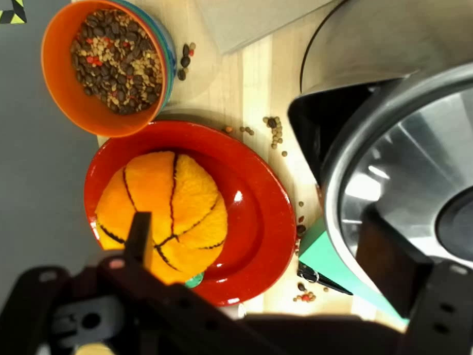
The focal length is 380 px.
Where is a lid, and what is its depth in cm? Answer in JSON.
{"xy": [421, 161], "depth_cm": 14.7}
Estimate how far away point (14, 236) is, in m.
2.18
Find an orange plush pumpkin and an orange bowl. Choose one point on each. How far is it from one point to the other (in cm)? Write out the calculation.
Orange plush pumpkin: pixel (163, 186), depth: about 36.0 cm
Orange bowl: pixel (83, 108), depth: about 38.0 cm
Difference in the image plane: about 11.3 cm
Depth difference = 38.0 - 36.0 = 2.0 cm
Straight-line distance = sqrt(difference in the image plane^2 + depth difference^2) = sqrt(11.3^2 + 2.0^2) = 11.5 cm
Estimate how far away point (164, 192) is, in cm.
35.9
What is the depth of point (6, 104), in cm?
173.9
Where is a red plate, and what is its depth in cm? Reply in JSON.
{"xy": [247, 268], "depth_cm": 46.1}
